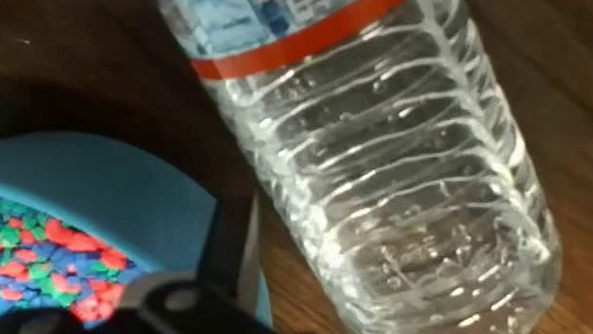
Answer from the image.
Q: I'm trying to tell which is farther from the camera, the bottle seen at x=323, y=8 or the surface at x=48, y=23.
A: The surface at x=48, y=23.
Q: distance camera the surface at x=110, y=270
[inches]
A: 11.6in.
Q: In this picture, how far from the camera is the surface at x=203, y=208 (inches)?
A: 10.1in.
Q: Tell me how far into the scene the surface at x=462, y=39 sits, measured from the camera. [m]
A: 0.160m.
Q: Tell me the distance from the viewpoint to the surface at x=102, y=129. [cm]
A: 28.0cm.
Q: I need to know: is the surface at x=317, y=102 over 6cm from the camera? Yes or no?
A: Yes.
